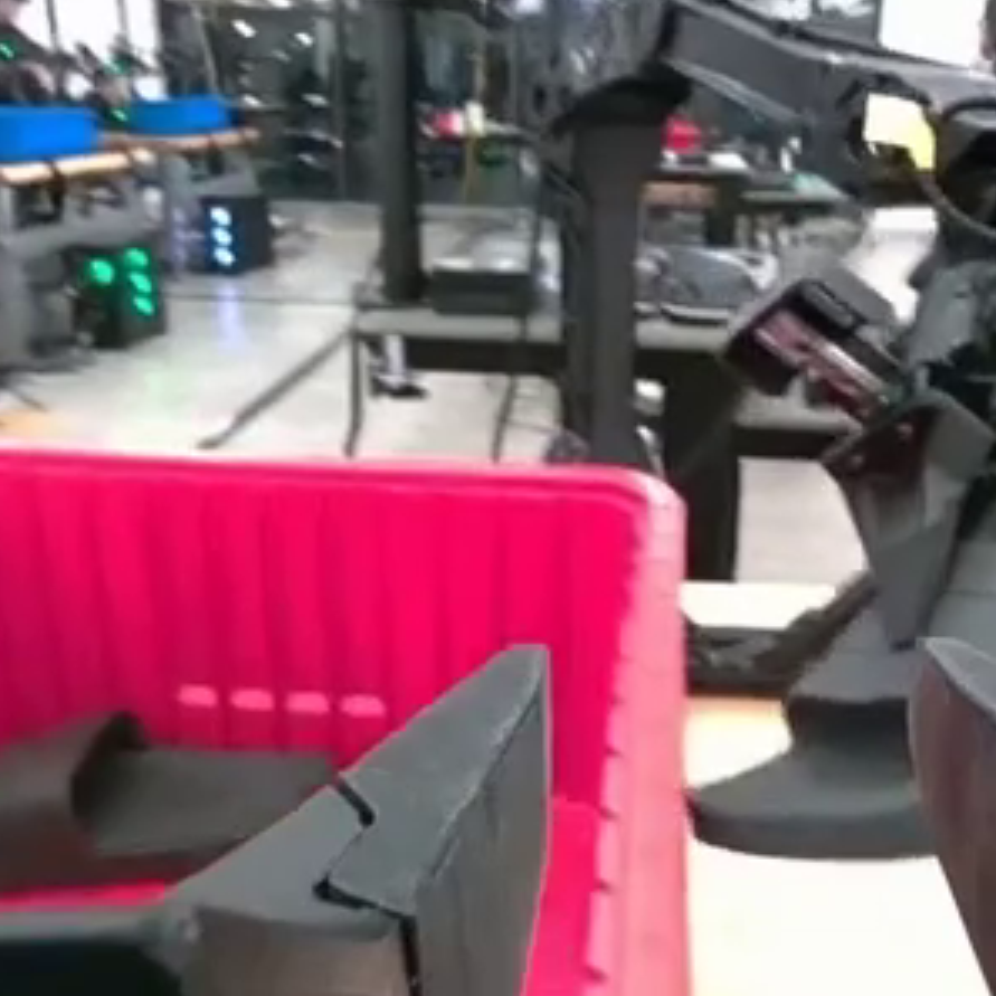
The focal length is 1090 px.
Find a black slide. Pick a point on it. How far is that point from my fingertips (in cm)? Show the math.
Where the fingertips would meet: at (729, 677), depth ≈ 11.0 cm
Black slide: at (88, 809), depth ≈ 54.9 cm
Forward = object depth − fingertip depth = 54.9 − 11.0 = 43.9 cm
Right of the fingertips ≈ -28.5 cm
Down from the fingertips ≈ 14.5 cm
Total distance = √(forward² + right² + down²) = √(43.9² + (-28.5)² + 14.5²) = 54.3 cm
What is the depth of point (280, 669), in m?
0.592
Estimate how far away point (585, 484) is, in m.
0.557
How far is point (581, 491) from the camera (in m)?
0.557
